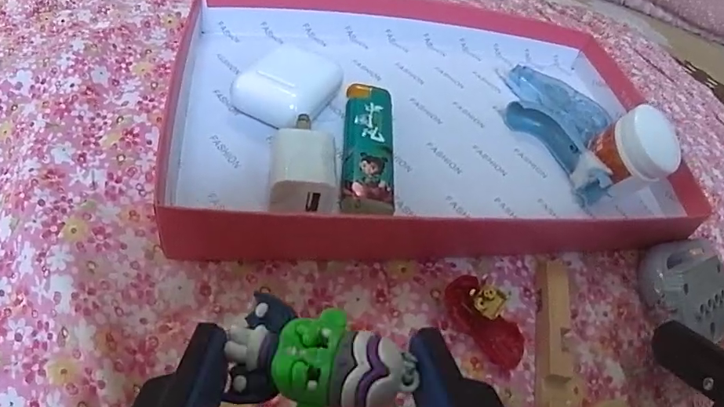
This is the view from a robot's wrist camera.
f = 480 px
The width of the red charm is 0.019 m.
